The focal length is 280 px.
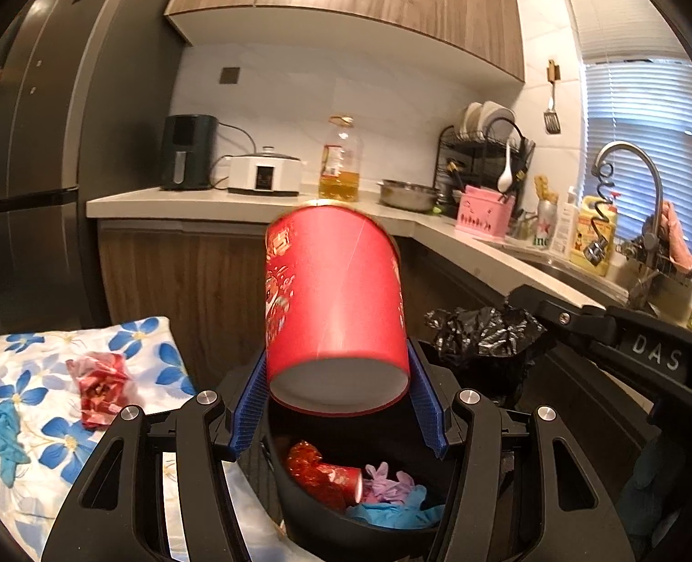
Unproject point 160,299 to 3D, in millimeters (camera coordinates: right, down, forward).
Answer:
(-561, 59, 702)

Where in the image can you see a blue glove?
(4,435)

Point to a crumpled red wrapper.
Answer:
[100, 387]

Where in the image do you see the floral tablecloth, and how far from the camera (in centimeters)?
(147,346), 31.4 centimeters

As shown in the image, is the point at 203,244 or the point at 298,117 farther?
the point at 298,117

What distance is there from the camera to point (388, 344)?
0.307 feet

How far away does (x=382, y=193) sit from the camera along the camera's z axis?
1129mm

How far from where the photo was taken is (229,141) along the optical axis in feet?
3.411

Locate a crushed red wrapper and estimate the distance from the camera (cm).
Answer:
(316, 473), 27.2 cm

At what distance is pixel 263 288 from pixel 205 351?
30.7cm

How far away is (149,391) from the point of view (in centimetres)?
24.3

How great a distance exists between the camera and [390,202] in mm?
1101

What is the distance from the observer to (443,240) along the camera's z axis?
1.913 ft

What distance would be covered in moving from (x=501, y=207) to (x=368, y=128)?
787 mm

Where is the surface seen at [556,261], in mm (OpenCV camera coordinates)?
(678, -59, 702)

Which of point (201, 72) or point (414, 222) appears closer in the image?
point (414, 222)

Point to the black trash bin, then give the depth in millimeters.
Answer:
[298, 509], 134 millimeters

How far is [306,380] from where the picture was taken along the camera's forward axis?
0.092m

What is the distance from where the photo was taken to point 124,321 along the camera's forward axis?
70.4 cm

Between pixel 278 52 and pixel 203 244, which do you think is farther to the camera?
pixel 278 52

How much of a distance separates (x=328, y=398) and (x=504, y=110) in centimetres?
120.7

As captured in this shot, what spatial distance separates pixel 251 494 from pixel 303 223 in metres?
0.232
